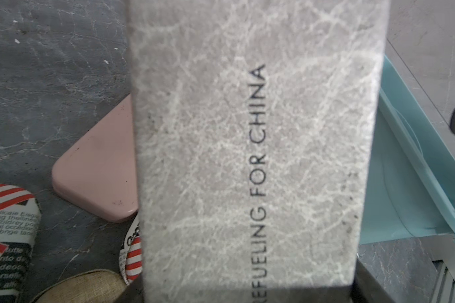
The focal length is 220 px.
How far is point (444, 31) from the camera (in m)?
0.57
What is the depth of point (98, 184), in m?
0.18
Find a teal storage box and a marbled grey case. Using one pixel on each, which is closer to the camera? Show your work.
Teal storage box: pixel (422, 199), depth ≈ 23.7 cm
Marbled grey case: pixel (258, 30), depth ≈ 5.4 cm
Comparison: 5.4 < 23.7
Closer: marbled grey case
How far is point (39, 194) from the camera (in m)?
0.17
